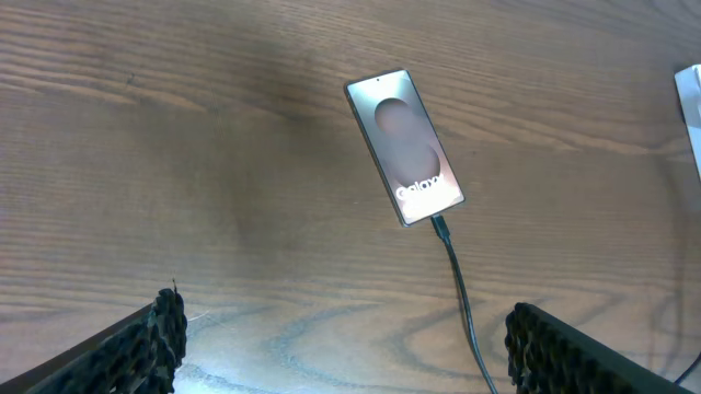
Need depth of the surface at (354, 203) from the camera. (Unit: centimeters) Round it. roughly 36cm
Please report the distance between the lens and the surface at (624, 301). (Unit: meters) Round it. roughly 0.42m
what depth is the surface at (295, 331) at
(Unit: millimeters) roughly 315mm
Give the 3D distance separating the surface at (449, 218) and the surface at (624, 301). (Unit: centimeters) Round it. roughly 24cm
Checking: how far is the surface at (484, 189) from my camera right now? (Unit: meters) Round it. roughly 0.40m
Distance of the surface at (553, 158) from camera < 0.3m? no
